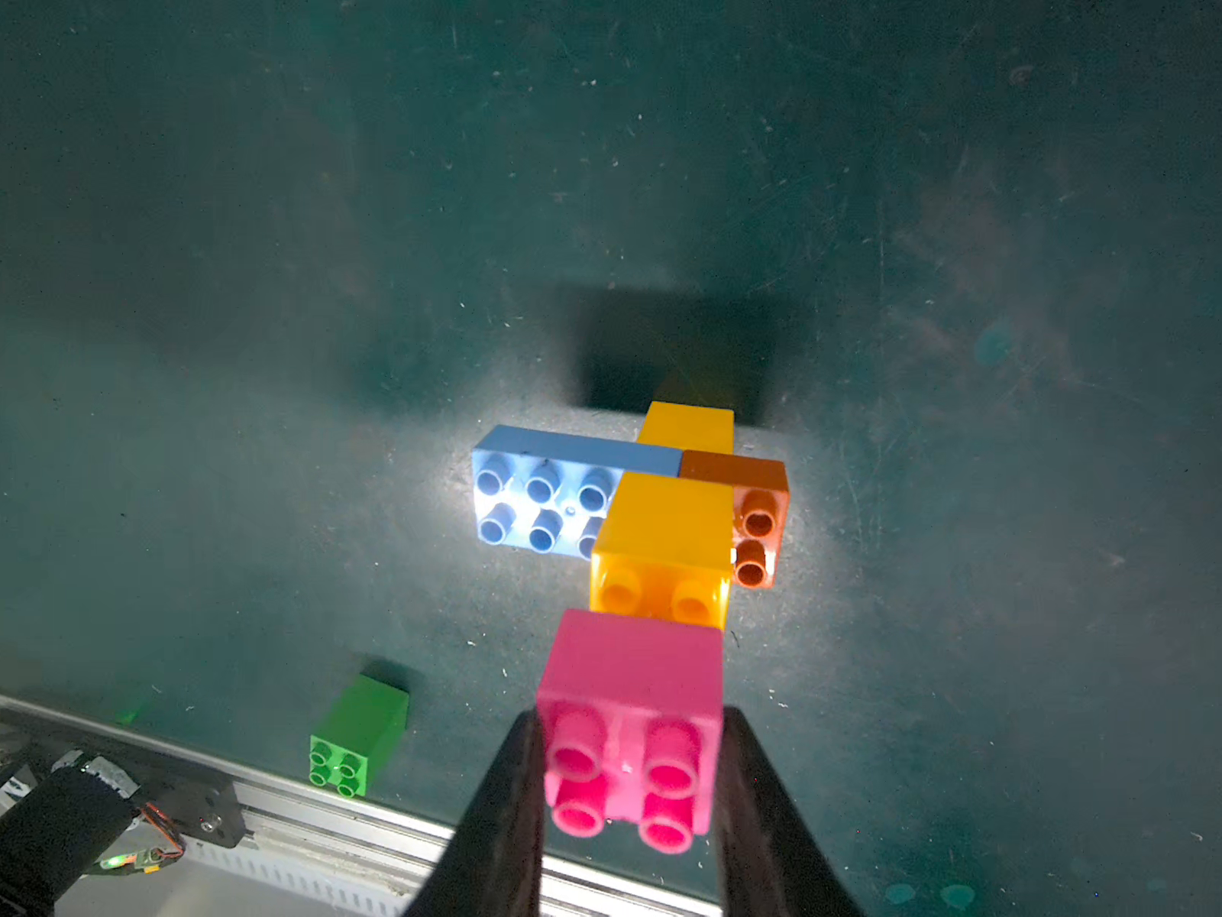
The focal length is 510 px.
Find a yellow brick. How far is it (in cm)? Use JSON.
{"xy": [662, 549], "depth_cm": 11.8}
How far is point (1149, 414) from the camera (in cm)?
17.1
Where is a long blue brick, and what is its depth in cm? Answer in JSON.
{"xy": [545, 479], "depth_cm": 15.3}
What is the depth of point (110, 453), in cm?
27.7
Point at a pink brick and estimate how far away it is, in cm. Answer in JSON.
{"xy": [632, 676], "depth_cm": 8.9}
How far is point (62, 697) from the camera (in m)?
0.379
